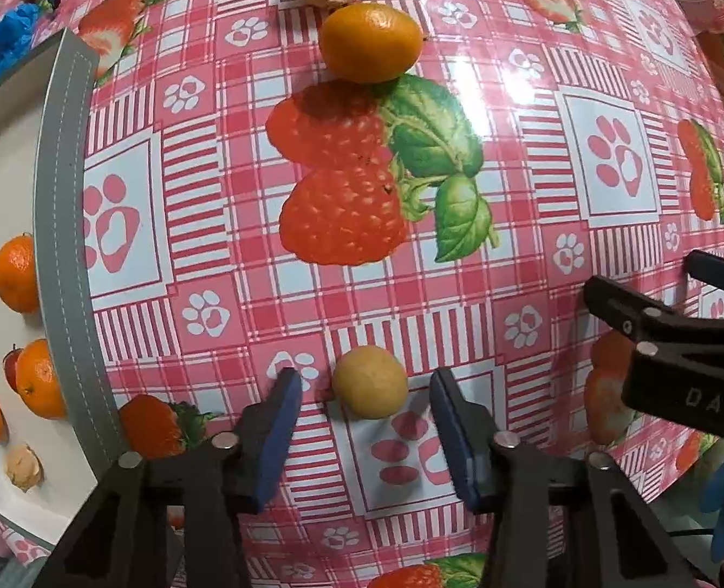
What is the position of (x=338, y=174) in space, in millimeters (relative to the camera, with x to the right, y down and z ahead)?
(-9, -44, 117)

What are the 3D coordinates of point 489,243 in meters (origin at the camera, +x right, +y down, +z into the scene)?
(0.051, -0.020, 0.124)

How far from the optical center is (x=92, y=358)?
10.9 centimetres

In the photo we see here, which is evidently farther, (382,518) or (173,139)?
(382,518)

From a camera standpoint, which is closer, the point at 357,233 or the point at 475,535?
the point at 357,233

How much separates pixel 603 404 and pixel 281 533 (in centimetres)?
18.0

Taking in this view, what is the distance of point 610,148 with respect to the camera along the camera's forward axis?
12.3 cm

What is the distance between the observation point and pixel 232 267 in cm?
11.7

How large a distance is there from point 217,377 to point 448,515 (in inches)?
5.07

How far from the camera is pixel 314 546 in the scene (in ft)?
0.439

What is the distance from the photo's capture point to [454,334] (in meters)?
0.127

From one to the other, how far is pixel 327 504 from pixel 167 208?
0.479 feet

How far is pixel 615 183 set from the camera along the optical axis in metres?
0.125

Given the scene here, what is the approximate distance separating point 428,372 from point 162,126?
0.151m

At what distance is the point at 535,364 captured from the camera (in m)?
0.131

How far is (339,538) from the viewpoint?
134 mm

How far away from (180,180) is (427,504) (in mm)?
181

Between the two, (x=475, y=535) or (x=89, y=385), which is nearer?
(x=89, y=385)

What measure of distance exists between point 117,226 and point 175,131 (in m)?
0.047

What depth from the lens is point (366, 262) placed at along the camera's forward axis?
0.121 meters

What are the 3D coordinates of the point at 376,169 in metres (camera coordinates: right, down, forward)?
(0.005, -0.046, 0.118)
